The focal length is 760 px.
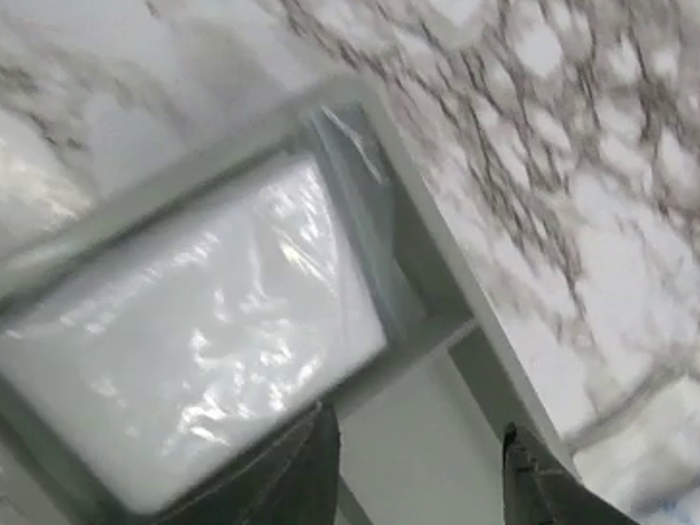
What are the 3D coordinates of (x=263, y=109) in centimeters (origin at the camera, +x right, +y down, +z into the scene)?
(-2.7, -4.9, 25.7)

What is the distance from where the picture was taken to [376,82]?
27.3 centimetres

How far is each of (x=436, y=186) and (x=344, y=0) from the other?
0.07 metres

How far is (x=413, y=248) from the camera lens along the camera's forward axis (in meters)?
0.26

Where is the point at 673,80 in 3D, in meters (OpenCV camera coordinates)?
(0.143, -0.081, 0.328)

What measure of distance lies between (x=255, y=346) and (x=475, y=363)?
0.283ft

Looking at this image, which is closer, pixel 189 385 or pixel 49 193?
pixel 189 385

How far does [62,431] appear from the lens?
20.4 centimetres

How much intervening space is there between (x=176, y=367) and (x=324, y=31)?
0.413ft

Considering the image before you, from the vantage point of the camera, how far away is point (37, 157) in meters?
0.23

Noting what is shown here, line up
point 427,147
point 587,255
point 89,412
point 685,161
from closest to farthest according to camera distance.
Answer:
point 89,412
point 427,147
point 587,255
point 685,161

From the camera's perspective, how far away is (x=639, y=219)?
319mm

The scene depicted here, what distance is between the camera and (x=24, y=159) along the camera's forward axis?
0.756 ft

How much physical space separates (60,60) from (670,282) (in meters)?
0.25

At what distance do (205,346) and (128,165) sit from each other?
0.213ft

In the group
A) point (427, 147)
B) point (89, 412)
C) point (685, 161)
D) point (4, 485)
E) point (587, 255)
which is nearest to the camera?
point (89, 412)

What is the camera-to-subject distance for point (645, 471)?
31.8cm

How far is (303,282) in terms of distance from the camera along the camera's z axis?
0.730 feet

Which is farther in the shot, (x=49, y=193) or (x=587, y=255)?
(x=587, y=255)

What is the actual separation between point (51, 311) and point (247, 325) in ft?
0.16

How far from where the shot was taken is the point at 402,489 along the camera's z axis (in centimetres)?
27.1

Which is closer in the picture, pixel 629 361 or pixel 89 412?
pixel 89 412

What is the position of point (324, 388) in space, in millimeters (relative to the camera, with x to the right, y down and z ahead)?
(-7, 39, 233)
